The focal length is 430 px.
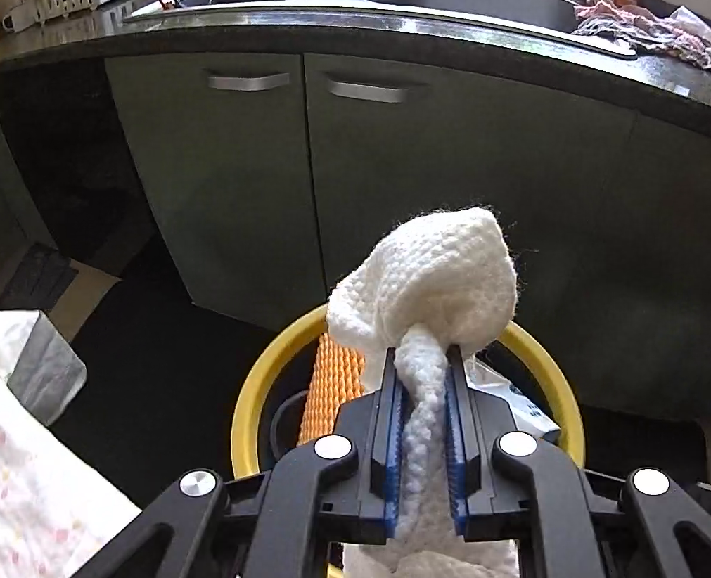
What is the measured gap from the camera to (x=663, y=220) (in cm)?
45.1

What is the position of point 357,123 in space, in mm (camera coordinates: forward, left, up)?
(521, 1, 209)

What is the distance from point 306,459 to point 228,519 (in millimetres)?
19

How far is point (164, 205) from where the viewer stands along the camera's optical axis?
31.69 inches

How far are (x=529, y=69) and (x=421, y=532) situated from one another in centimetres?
44.2

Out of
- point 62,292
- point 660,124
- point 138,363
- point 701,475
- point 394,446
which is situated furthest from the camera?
point 62,292

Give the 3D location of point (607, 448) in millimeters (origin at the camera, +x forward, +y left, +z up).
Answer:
(800, -545, -369)

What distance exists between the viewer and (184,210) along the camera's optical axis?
792 mm

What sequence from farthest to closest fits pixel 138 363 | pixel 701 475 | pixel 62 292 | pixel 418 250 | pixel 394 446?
pixel 62 292
pixel 138 363
pixel 701 475
pixel 418 250
pixel 394 446

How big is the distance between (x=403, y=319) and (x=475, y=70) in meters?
0.401

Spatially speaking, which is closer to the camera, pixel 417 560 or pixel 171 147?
pixel 417 560

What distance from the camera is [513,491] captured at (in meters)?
0.069

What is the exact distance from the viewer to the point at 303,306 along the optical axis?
35.03 inches

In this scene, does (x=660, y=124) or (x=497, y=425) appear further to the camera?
(x=660, y=124)

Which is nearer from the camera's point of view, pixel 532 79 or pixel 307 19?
pixel 532 79

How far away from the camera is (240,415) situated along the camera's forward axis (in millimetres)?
276

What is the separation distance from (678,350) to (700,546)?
774mm

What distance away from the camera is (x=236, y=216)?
29.35 inches

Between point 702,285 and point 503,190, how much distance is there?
13.84 inches

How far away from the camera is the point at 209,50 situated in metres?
0.501

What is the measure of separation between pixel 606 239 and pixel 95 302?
133.8 centimetres

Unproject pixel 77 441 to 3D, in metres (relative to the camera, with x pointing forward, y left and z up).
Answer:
(0.898, 0.729, -0.397)

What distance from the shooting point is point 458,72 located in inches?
16.60
